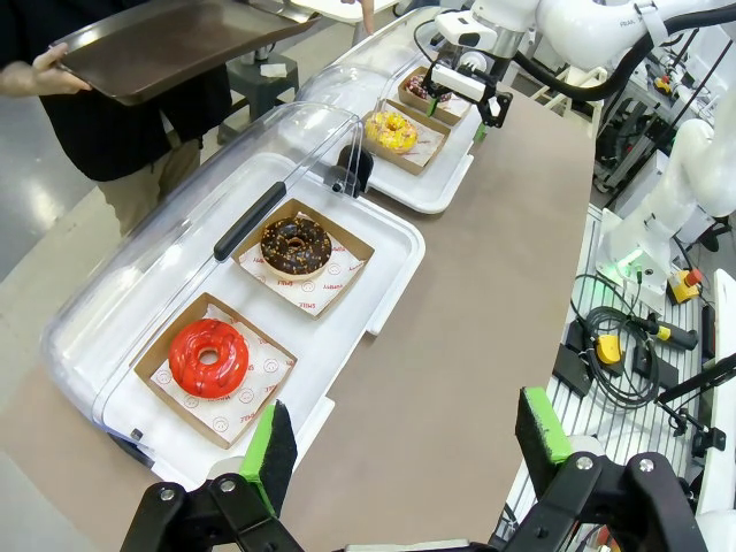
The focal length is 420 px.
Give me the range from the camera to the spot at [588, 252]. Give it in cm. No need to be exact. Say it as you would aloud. ninety centimetres
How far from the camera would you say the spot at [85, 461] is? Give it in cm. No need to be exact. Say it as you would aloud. thirty-seven centimetres
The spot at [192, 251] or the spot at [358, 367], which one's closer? the spot at [192, 251]
